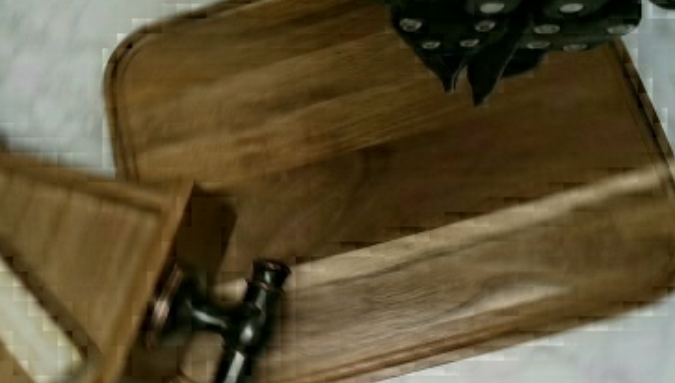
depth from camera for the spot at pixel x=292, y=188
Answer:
422 millimeters.
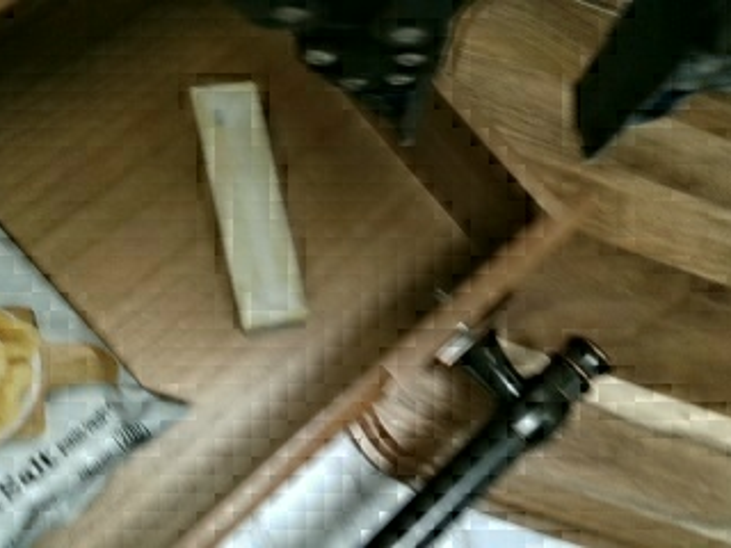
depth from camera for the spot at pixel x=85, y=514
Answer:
322 millimeters.
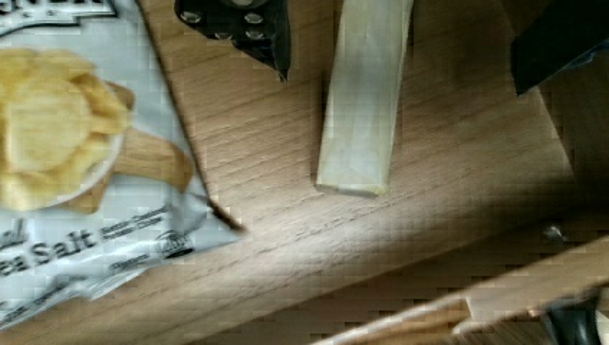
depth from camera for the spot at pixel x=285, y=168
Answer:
223 millimeters.
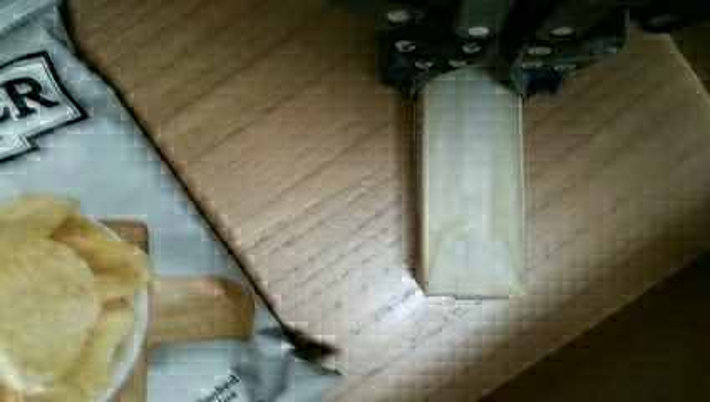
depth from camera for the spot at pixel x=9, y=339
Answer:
137 millimeters.
